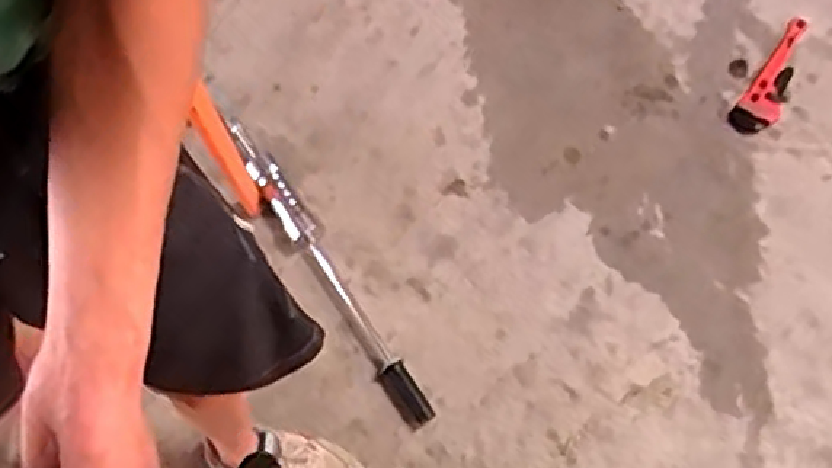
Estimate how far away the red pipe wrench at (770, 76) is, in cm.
154.2
